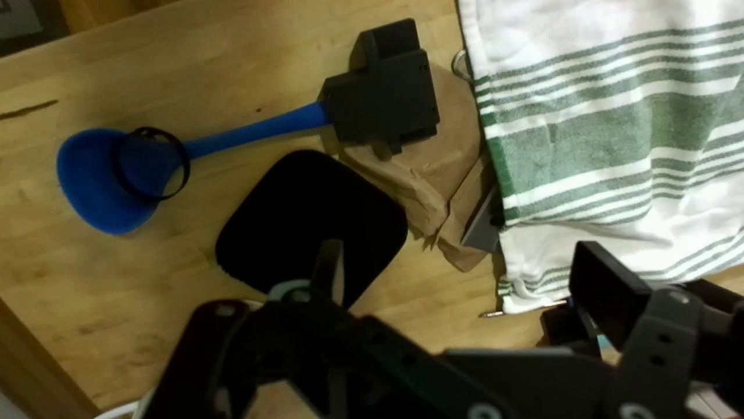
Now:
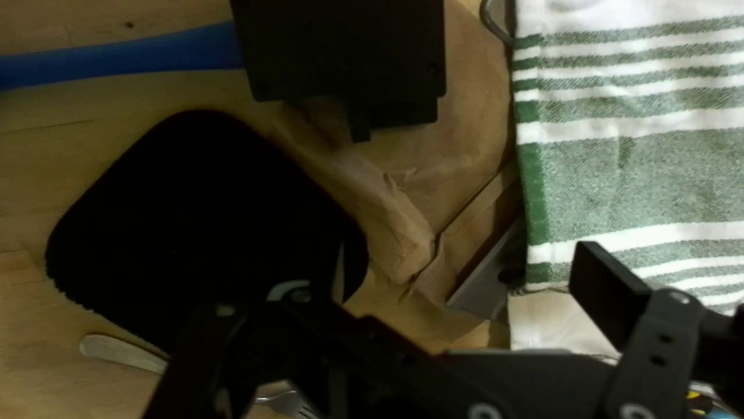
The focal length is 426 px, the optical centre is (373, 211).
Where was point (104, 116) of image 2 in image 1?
[245, 162]
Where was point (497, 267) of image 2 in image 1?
[488, 215]
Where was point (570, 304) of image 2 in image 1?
[540, 233]
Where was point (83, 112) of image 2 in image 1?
[234, 162]
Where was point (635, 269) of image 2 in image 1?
[572, 202]
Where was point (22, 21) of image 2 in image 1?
[201, 119]
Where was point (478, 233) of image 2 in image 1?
[473, 196]
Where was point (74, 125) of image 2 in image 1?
[229, 171]
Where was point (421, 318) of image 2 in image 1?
[446, 257]
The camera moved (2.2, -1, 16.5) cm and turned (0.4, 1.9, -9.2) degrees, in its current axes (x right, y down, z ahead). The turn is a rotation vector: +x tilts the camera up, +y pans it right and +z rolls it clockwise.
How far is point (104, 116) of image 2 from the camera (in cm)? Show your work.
In image 1: (245, 162)
Lens distortion: small
With the camera's turn undone = (245, 162) rotated by (-0.4, -1.9, 9.2) degrees = (239, 143)
Disparity in x = 239 - 104 = 135 px
Pixels from centre = 239 - 373 = -134 px
Depth = (focal length × move right - pixels from centre × move ahead) / disparity = (426 × 2.2 - (-134) × 16.5) / 135 = (937.2 - (-2211)) / 135 = 3148.2 / 135 = 23.3 cm
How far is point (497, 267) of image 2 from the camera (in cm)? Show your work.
In image 1: (488, 215)
Lens distortion: small
With the camera's turn undone = (488, 215) rotated by (-0.4, -1.9, 9.2) degrees = (471, 235)
Disparity in y = 235 - 267 = -32 px
Pixels from centre = 235 - 211 = 24 px
Depth = (focal length × move down - pixels from centre × move ahead) / disparity = (426 × (-1) - 24 × 16.5) / (-32) = (-426 - 396) / (-32) = -822 / (-32) = 25.7 cm
